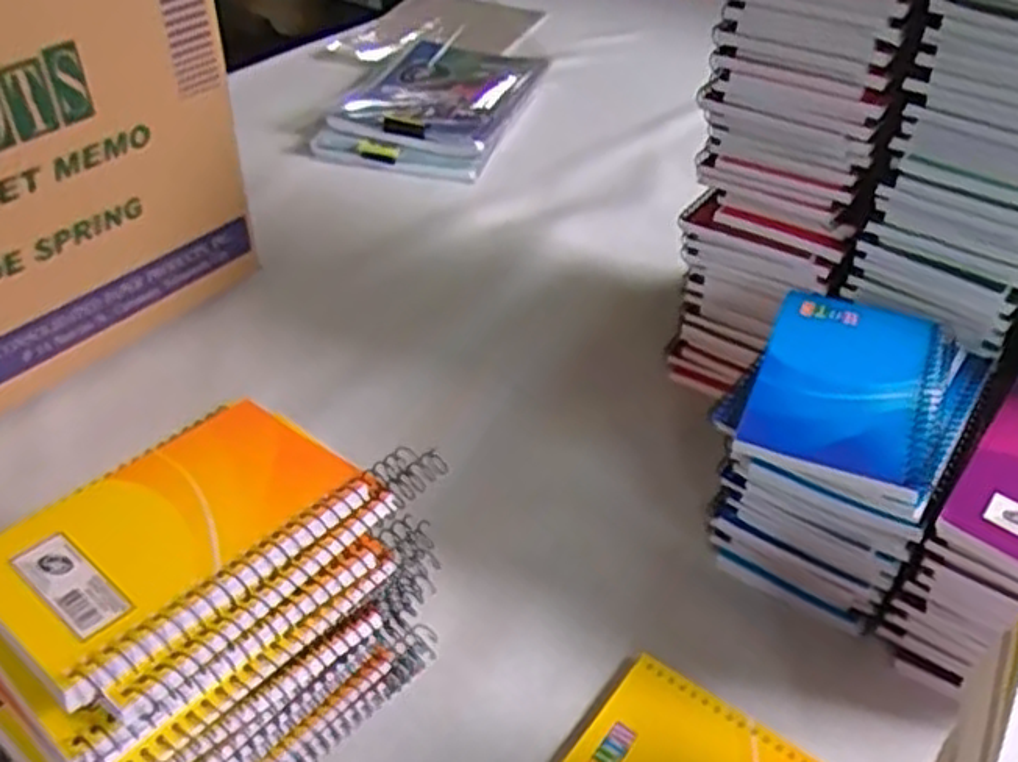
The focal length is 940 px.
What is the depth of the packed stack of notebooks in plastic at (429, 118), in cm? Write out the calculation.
Edge pixels: (309, 148), (548, 63)
Actual size ~ 25.5 cm
Size in the image = sqrt((548 - 309)**2 + (148 - 63)**2) = 254 px
Depth = focal length * actual size / size in the image = 940 * 25.5 / 254 = 94.4 cm
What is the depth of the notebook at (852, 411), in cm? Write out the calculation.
Edge pixels: (757, 370), (936, 430)
Actual size ~ 9.3 cm
Size in the image = sqrt((936 - 757)**2 + (430 - 370)**2) = 189 px
Depth = focal length * actual size / size in the image = 940 * 9.3 / 189 = 46.3 cm
